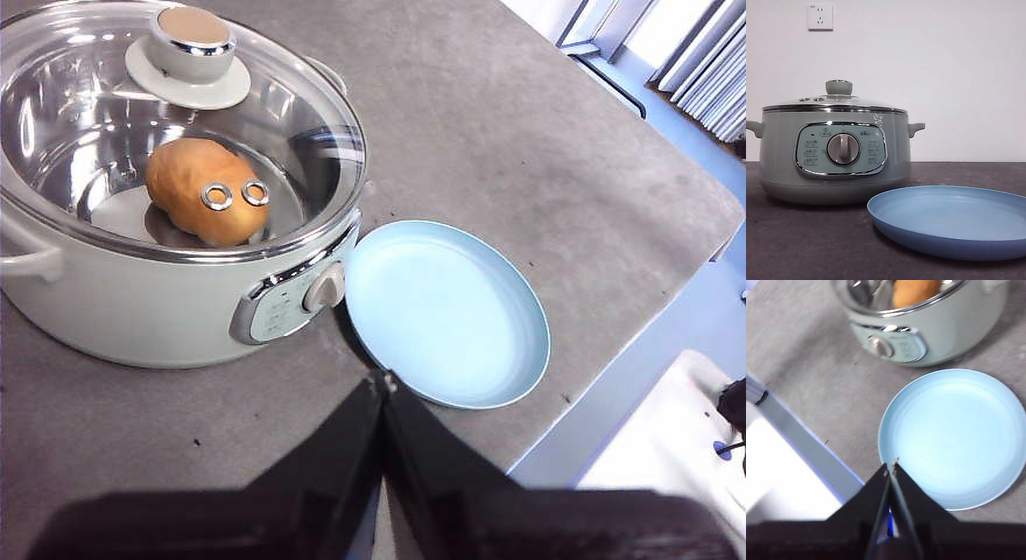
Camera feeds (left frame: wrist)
Q1. Advance the TCP 90 mm along its approach direction: would it remain short of the steamer at 140,305?
A1. Yes

Q2. How far to the left or right of where the gripper is pointing is the steamer at 140,305 (mm)?
A2. 133 to the left

